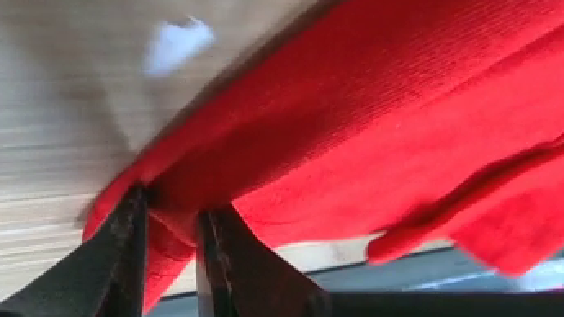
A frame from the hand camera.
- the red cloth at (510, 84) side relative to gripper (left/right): Right.
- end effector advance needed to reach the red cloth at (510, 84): 0.4 in.
